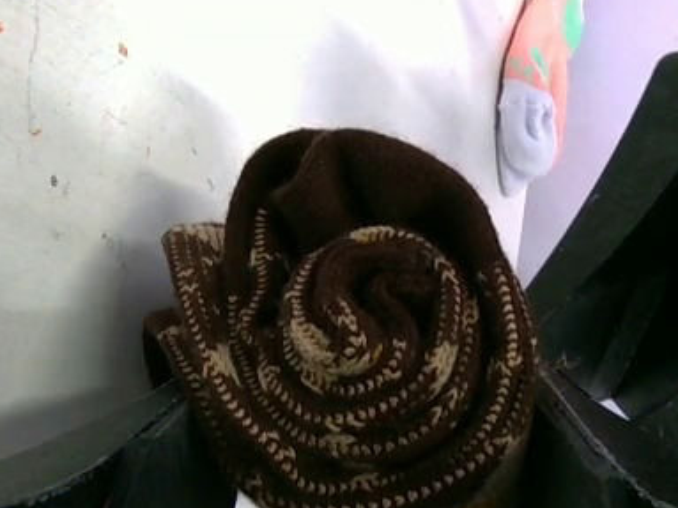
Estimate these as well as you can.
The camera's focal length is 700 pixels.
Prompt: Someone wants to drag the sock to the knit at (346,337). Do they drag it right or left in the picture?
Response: left

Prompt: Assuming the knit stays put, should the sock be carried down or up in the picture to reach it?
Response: down

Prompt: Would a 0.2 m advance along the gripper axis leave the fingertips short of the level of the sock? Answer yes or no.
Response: yes

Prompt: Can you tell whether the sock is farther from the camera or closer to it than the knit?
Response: farther

